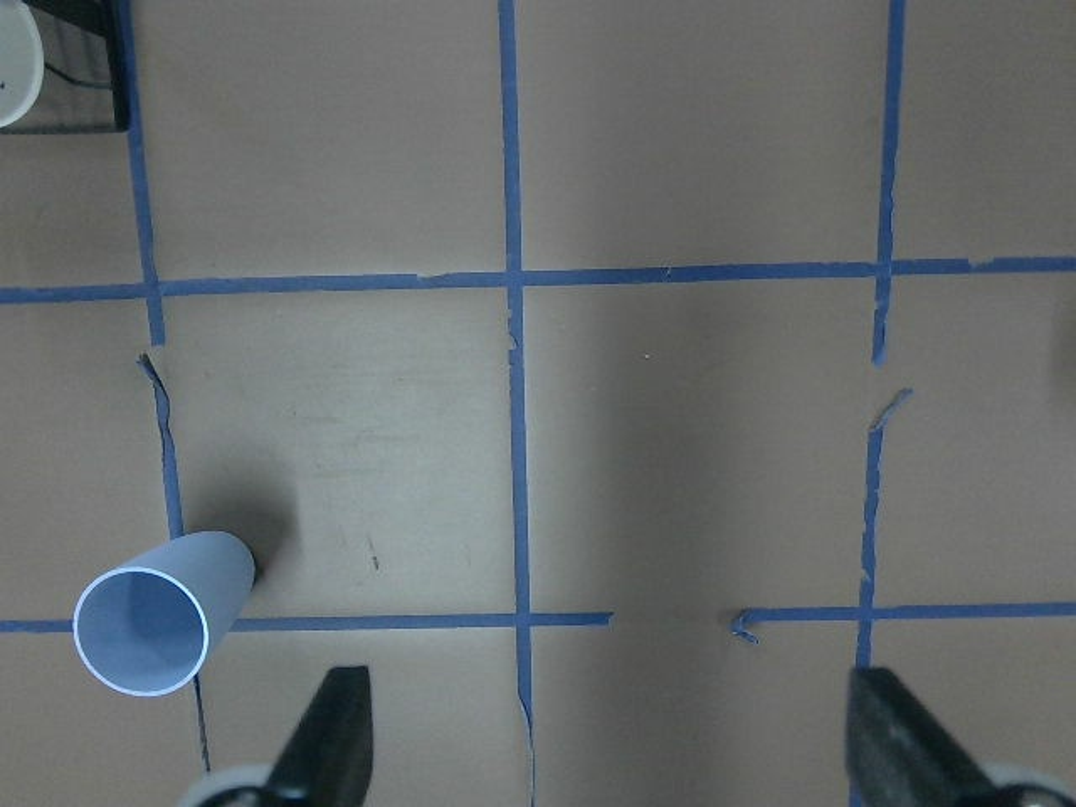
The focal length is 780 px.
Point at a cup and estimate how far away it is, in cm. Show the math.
Pixel: (155, 614)
Endpoints: (138, 555), (199, 669)
Span in pixels = √((199 - 138)² + (669 - 555)²) = 129 px
True span ≈ 7.7 cm
Distance from the camera = focal length × true span / span in pixels = 780 × 7.7 / 129 = 46.6 cm
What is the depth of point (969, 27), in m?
0.483
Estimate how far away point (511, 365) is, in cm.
52.4
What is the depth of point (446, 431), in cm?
53.2
